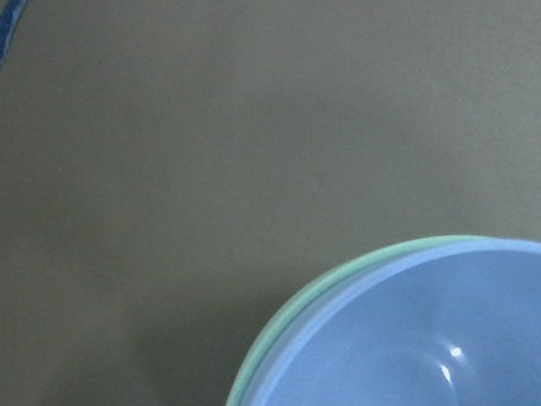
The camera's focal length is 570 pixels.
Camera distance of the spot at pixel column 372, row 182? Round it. I'd say 24 cm.
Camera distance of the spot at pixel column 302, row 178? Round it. I'd say 24 cm.
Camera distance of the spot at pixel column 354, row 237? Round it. I'd say 24 cm.
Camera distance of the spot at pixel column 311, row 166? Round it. I'd say 24 cm.
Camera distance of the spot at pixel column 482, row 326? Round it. I'd say 21 cm.
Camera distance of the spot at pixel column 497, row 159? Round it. I'd say 25 cm.
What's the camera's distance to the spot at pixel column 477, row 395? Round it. The depth is 22 cm.
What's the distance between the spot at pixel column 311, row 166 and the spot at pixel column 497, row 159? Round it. Around 8 cm.
